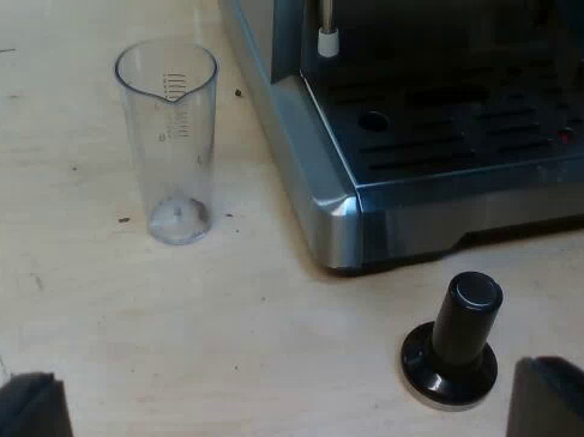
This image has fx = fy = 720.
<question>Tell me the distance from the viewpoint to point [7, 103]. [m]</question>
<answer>0.527 metres</answer>
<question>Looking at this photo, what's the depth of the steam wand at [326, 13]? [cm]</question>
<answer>42.9 centimetres</answer>
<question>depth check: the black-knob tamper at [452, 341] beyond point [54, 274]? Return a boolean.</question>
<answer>false</answer>
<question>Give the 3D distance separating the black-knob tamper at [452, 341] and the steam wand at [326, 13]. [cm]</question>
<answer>20.2 centimetres</answer>
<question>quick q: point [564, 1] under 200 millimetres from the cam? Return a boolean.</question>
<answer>false</answer>
